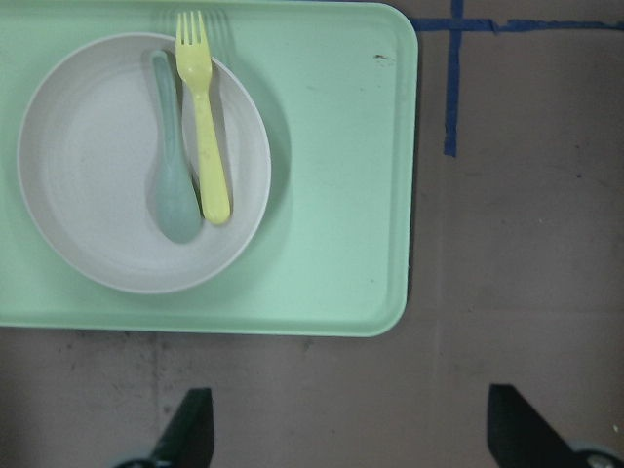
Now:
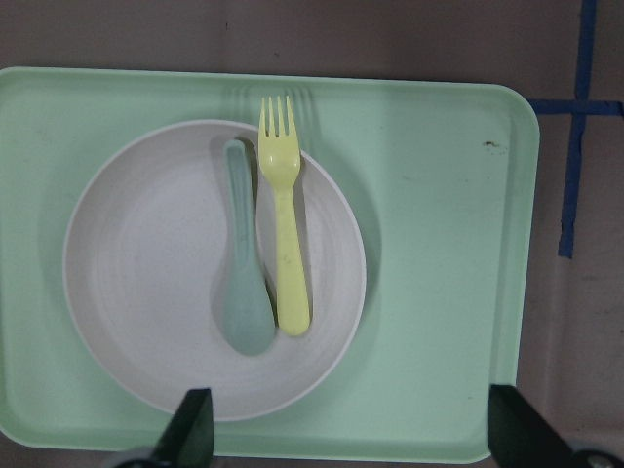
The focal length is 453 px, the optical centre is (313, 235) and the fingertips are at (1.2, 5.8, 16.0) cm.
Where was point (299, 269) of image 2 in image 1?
[218, 164]
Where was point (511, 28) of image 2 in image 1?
out of view
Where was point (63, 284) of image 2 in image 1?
[19, 183]
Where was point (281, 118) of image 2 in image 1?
[193, 28]
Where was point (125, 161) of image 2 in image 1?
[67, 70]
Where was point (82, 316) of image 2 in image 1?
[36, 207]
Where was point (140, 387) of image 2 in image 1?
[88, 266]
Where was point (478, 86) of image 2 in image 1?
[366, 5]
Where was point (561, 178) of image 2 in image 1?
[443, 87]
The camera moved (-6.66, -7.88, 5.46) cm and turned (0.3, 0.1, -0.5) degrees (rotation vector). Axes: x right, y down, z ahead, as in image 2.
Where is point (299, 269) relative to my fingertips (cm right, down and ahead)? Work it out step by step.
In image 1: (218, 164)
Lens distortion: small
Without the rotation = (218, 164) rotated by (-0.3, -0.1, 0.5) degrees = (218, 166)
Parallax in y = 166 − 269 = -103 px
Pixels from centre = 166 − 235 = -69 px
Depth = (focal length × move down − pixels from centre × move ahead) ÷ parallax = (453 × (-7.88) − (-69) × 5.46) ÷ (-103) = (-3569.64 − (-376.74)) ÷ (-103) = -3192.9 ÷ (-103) = 31.0 cm
Right of the camera = (x − centre x) × depth ÷ focal length = (299 − 313) × 31.0 ÷ 453 = -1.0 cm
Down from the camera = (y − centre y) × depth ÷ focal length = (269 − 235) × 31.0 ÷ 453 = 2.3 cm
From the fingertips = (right, down, depth) − fingertips = (-1.0, 2.3, 31.0) − (1.2, 5.8, 16.0) = (-2.2, -3.5, 15.0) cm
If I closed now, would that point be between the fingertips? no
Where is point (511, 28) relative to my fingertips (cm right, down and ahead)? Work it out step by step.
In image 1: out of view, so can't triangulate
Depth ≈ 30.0 cm
Right of the camera = (x − centre x) × depth ÷ focal length = (511 − 313) × 30.0 ÷ 453 = 13.1 cm
Down from the camera = (y − centre y) × depth ÷ focal length = (28 − 235) × 30.0 ÷ 453 = -13.7 cm
From the fingertips = (right, down, depth) − fingertips = (13.1, -13.7, 30.0) − (1.2, 5.8, 16.0) = (11.9, -19.5, 14.0) cm
If I closed now, would that point be between the fingertips? no
